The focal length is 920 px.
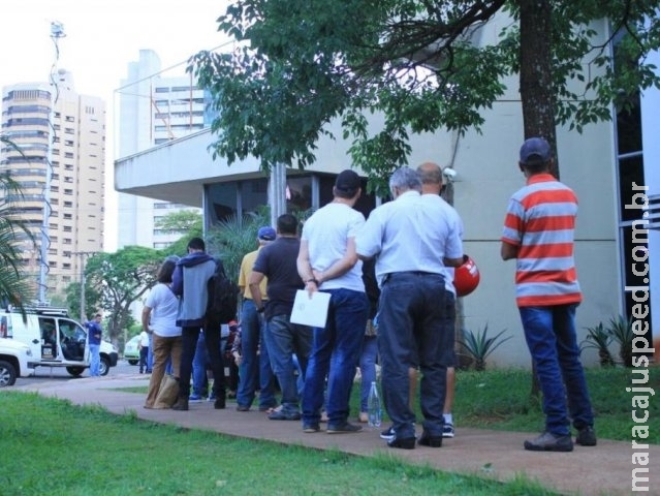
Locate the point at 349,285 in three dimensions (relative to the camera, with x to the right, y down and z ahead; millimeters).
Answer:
(137, 264, 6414)

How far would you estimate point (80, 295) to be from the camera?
71.2 m

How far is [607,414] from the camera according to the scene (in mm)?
7246

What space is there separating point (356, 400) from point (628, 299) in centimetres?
885

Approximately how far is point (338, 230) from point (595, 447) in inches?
90.3

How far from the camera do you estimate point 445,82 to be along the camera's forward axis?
35.5 ft

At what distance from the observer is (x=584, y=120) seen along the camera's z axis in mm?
10258

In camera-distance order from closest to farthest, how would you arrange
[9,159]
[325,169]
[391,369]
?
[391,369]
[9,159]
[325,169]

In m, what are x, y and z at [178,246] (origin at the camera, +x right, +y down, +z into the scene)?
(-8.69, -0.09, 52.47)

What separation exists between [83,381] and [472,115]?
39.2 ft

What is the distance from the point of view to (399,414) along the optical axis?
5434mm

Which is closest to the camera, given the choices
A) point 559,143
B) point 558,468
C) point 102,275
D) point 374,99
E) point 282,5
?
point 558,468

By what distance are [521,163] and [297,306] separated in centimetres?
186

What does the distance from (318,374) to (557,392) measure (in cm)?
191

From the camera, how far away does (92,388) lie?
14.9m

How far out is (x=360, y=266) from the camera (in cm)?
668

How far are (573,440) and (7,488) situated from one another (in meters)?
3.32

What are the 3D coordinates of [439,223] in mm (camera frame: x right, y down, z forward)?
(677, -150, 5668)

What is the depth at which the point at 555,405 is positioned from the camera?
524 cm

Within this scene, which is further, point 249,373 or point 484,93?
point 484,93

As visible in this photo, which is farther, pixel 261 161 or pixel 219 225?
pixel 219 225

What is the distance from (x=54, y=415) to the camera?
345 inches

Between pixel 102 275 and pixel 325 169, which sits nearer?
pixel 325 169
